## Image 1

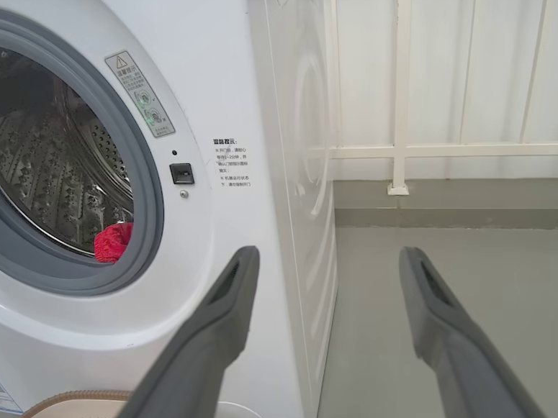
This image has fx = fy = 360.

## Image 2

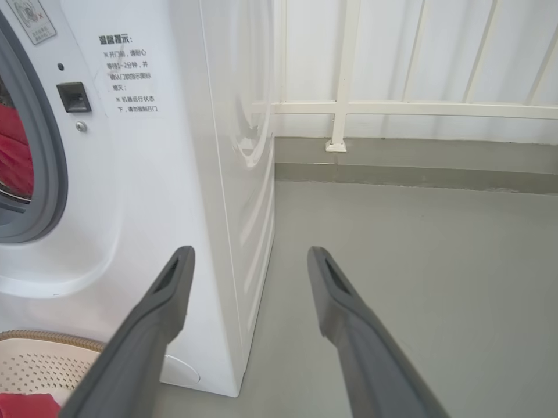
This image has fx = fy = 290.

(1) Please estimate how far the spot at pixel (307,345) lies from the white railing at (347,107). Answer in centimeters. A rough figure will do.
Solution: 88 centimetres.
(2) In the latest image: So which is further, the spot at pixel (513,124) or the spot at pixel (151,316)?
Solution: The spot at pixel (513,124).
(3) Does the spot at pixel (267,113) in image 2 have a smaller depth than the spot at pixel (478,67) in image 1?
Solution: Yep.
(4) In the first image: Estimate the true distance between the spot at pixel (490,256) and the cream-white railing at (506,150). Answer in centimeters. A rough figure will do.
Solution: 43 centimetres.
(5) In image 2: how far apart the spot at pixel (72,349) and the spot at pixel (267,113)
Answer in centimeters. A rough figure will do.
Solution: 52 centimetres.
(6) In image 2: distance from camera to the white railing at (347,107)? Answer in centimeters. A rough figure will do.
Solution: 112 centimetres.
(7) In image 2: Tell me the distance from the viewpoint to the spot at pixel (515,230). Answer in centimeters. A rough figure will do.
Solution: 88 centimetres.
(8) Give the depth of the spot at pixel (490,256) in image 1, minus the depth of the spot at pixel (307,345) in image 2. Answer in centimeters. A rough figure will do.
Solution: 42 centimetres.
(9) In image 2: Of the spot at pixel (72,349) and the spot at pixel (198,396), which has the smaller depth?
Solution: The spot at pixel (72,349).
